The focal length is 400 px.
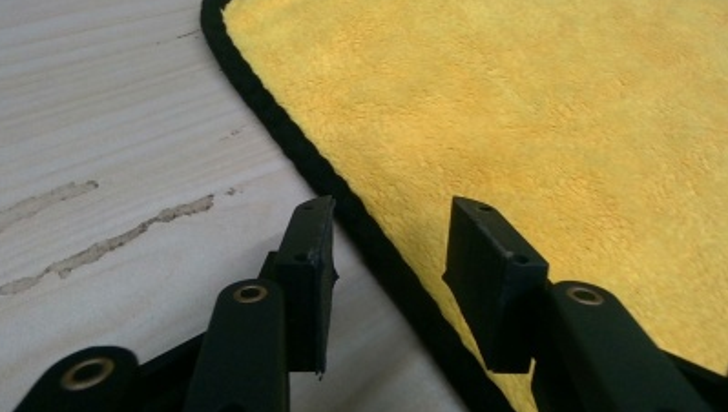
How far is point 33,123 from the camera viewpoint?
13.5 cm

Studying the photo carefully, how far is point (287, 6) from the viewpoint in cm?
18.2

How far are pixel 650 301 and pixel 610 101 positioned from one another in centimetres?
8.9

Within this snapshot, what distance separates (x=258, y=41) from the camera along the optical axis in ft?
0.548

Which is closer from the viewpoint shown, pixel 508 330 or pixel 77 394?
pixel 77 394

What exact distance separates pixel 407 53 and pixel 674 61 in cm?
13.1

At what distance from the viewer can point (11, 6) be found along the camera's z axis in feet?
0.536

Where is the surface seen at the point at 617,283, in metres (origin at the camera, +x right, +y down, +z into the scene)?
(0.082, 0.025, 0.129)

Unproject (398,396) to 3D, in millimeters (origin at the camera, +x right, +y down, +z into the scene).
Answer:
(9, 51, 106)

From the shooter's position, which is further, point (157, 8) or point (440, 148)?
point (157, 8)

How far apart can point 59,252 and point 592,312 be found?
5.34 inches

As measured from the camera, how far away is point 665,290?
0.129 meters

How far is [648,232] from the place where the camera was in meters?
0.139

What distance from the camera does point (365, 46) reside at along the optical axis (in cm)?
17.2

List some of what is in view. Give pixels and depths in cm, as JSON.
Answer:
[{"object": "cloth", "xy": [537, 101], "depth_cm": 16.6}]

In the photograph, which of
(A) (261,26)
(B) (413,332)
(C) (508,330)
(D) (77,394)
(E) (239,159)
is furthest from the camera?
(A) (261,26)

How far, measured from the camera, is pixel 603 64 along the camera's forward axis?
0.600 feet

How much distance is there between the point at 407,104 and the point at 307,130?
42mm
